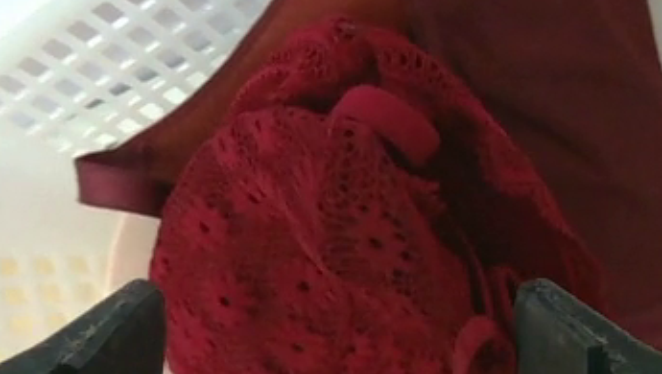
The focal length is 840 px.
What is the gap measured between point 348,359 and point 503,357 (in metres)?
0.032

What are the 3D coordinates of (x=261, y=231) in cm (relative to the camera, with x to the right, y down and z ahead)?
(-1.5, 0.9, 17.8)

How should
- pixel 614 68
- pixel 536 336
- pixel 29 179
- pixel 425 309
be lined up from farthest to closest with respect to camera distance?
pixel 29 179 > pixel 614 68 > pixel 425 309 > pixel 536 336

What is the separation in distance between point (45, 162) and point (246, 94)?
0.377 ft

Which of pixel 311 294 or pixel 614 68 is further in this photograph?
pixel 614 68

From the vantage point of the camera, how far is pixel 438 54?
0.684 feet

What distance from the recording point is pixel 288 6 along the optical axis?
0.727 ft

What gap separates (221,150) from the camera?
0.182 meters

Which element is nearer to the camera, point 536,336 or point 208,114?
point 536,336

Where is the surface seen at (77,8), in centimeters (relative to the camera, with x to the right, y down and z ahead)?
(-7.2, -5.1, 24.0)

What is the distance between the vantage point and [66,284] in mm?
290

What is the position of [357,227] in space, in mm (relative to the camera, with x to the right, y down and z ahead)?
(5, 8, 168)

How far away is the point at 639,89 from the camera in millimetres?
212

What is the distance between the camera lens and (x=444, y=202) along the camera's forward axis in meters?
0.179

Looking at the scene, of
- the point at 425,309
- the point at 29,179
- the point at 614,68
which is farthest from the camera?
the point at 29,179

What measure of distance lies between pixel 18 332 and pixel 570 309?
0.202 m

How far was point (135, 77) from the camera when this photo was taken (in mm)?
266

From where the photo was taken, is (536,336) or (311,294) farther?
(311,294)

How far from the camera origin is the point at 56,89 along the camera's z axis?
26.2cm

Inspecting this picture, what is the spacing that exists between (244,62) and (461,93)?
6.8 cm

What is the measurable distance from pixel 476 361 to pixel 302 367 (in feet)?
0.122

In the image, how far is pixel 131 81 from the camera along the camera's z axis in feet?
0.874

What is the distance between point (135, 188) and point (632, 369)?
0.504 feet
